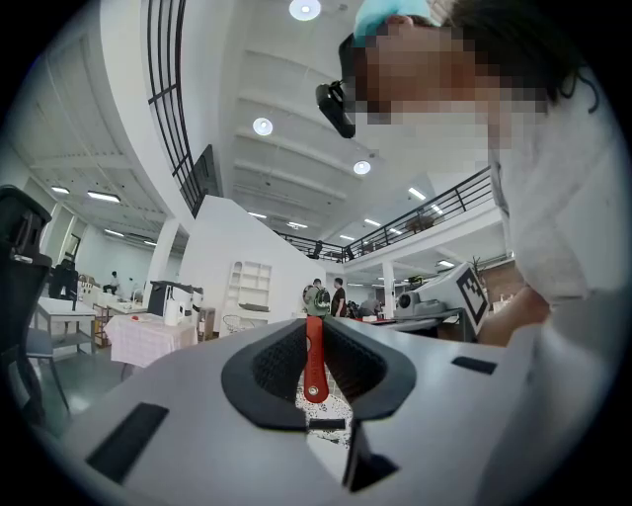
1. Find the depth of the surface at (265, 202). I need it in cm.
681.6 centimetres.
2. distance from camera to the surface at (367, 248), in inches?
222.1 inches.
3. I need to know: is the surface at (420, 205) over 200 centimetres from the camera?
Yes.
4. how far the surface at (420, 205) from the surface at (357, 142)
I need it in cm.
405.2 centimetres.
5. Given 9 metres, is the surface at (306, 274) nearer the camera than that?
Yes.
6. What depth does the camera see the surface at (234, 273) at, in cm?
318.6 centimetres.
